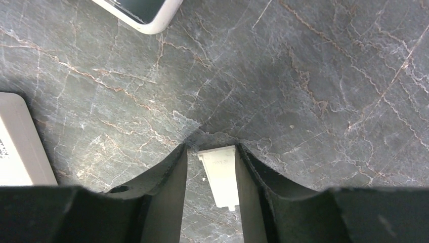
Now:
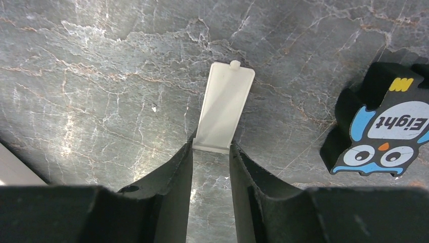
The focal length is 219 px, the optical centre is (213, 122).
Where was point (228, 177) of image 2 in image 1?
[230, 236]
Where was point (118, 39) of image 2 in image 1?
[207, 132]
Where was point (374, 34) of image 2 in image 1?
[364, 176]
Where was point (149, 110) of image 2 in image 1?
[200, 179]
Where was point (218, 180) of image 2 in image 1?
[221, 236]
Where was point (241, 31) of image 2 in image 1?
[291, 152]
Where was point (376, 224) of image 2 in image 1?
on the gripper
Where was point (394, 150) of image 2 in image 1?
out of view
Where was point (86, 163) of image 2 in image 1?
hidden
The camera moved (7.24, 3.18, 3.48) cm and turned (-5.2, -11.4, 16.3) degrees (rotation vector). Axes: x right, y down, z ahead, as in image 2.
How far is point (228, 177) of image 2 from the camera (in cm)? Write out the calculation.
In image 1: (230, 236)
Lens distortion: small
Without the rotation = (230, 236) rotated by (5.2, 11.4, -16.3) degrees = (302, 201)
Shift in x = 302 - 228 = 74 px
Pixels from centre = 302 - 213 = 89 px
Depth = (focal length · move right - pixels from centre · move ahead) / shift = (219 · 7.24 - 89 · 3.48) / 74 = (1585.56 - 309.72) / 74 = 1275.84 / 74 = 17.2 cm
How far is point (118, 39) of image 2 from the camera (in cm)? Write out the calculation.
In image 1: (207, 132)
Lens distortion: small
Without the rotation = (207, 132) rotated by (5.2, 11.4, -16.3) degrees = (251, 107)
Shift in x = 251 - 118 = 133 px
Pixels from centre = 251 - 213 = 38 px
Depth = (focal length · move right - pixels from centre · move ahead) / shift = (219 · 7.24 - 38 · 3.48) / 133 = (1585.56 - 132.24) / 133 = 1453.32 / 133 = 10.9 cm
